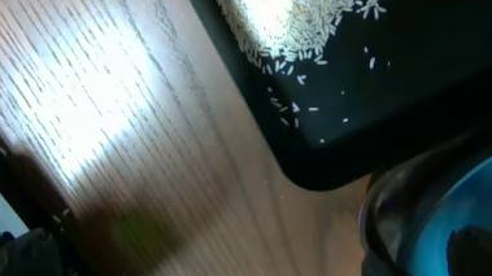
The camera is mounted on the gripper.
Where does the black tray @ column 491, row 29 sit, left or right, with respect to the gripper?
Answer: Right
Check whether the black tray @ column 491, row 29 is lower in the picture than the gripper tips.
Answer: No
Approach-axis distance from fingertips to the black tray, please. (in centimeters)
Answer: Around 17.5cm
